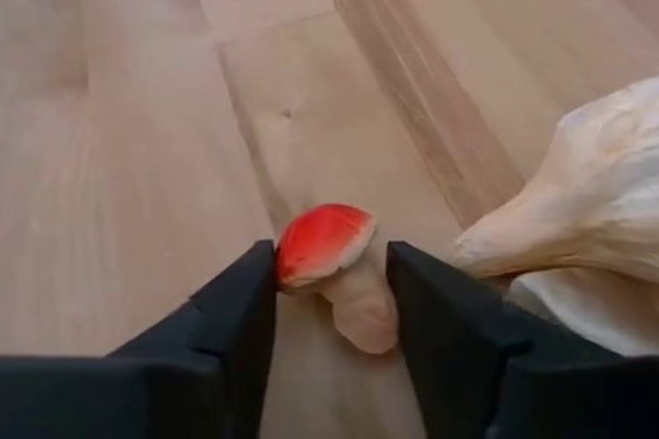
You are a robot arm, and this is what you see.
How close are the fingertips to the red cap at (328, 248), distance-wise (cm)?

1.0

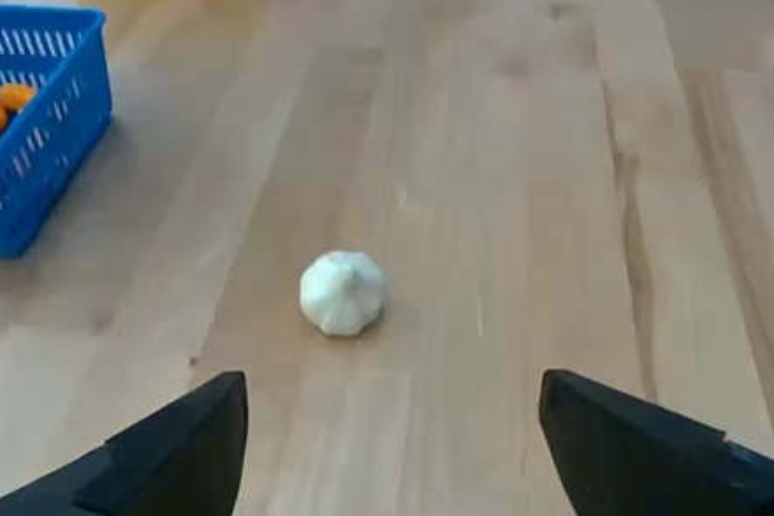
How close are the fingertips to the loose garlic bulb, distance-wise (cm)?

13.4

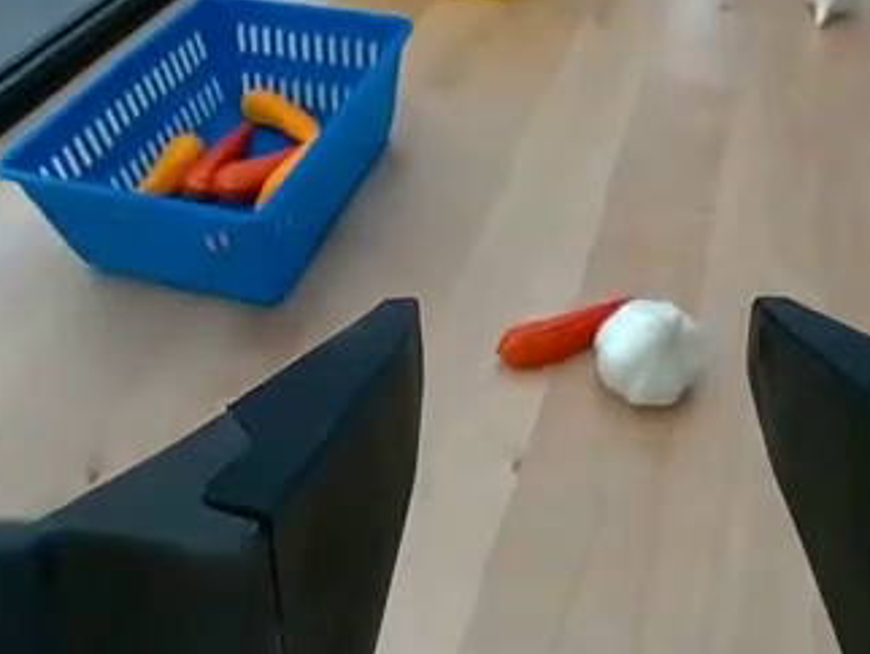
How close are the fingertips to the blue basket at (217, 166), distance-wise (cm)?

31.7

